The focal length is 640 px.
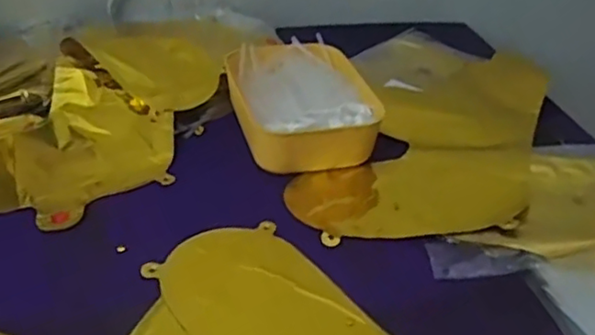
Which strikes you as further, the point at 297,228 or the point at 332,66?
the point at 332,66

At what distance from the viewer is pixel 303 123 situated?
2.082ft

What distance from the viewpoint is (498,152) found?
2.097 feet

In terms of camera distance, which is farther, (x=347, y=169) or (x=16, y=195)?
(x=347, y=169)

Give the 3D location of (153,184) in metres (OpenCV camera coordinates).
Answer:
(-0.139, 0.016, 0.614)

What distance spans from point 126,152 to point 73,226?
11.1cm

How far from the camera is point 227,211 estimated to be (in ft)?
1.90

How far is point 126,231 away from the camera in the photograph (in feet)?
1.81

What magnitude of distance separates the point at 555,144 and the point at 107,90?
0.49m

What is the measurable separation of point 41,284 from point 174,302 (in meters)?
0.11

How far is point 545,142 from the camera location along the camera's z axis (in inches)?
27.25

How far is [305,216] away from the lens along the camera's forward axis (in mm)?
581

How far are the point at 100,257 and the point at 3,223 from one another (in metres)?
0.10

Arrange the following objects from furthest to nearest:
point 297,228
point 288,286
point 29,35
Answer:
point 29,35 → point 297,228 → point 288,286

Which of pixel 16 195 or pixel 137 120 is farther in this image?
pixel 137 120

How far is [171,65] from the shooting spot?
725mm

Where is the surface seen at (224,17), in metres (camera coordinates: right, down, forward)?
(-0.098, -0.202, 0.859)

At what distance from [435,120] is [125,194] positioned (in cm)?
37.8

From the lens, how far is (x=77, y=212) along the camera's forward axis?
0.57 metres

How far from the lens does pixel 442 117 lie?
767mm

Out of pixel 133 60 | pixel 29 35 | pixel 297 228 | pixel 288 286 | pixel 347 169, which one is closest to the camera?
pixel 288 286

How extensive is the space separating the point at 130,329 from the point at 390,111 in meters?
0.45

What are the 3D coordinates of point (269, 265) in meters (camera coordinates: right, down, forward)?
(-0.023, 0.082, 0.529)
